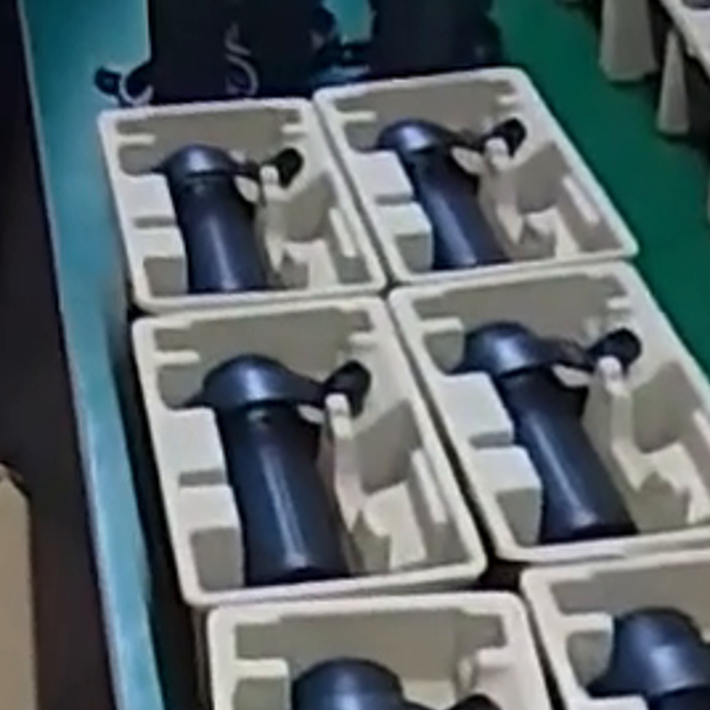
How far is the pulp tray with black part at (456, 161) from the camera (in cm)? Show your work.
Edges: (314, 101), (634, 255)
Physical span ≈ 22.2 cm
Span in pixels = sqrt((634 - 314)^2 + (255 - 101)^2) = 355 px
Focal length ≈ 1740 px
Distance = focal length * physical span / span in pixels = 1740 * 22.2 / 355 = 108.8 cm
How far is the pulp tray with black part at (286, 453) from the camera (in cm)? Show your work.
Edges: (133, 322), (484, 572)
Physical span ≈ 22.1 cm
Span in pixels = sqrt((484 - 133)^2 + (572 - 322)^2) = 431 px
Distance = focal length * physical span / span in pixels = 1740 * 22.1 / 431 = 89.2 cm
